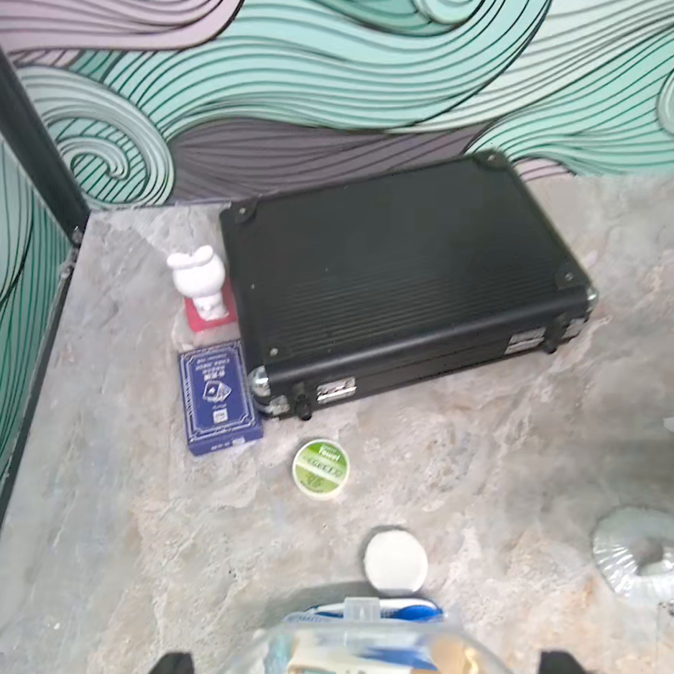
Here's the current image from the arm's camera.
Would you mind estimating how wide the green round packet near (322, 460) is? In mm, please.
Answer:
46 millimeters.
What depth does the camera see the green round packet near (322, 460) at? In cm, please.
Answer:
39.5 centimeters.
